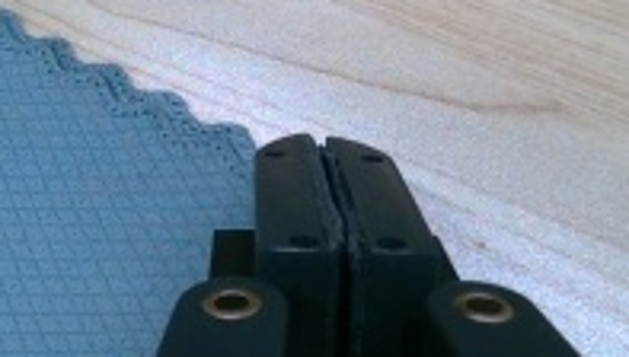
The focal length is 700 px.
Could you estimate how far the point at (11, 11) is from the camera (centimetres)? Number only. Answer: 13.6
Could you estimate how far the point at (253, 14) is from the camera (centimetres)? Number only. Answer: 13.5
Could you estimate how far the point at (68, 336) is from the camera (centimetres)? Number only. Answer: 9.2
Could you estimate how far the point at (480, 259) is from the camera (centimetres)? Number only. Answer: 11.2
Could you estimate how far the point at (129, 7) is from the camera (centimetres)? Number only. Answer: 13.6
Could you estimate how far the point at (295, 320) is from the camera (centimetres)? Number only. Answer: 7.5
